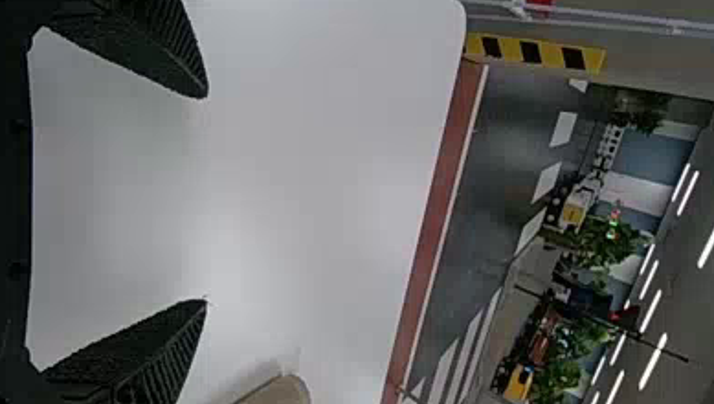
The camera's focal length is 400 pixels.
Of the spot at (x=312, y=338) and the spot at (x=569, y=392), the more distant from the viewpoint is the spot at (x=569, y=392).
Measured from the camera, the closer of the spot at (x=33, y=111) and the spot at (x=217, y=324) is the spot at (x=33, y=111).
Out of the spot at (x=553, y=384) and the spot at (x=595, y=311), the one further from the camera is the spot at (x=553, y=384).
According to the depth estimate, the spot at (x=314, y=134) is thirteen inches from the camera.
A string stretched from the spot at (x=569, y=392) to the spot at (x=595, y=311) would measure one hundred twenty inches.
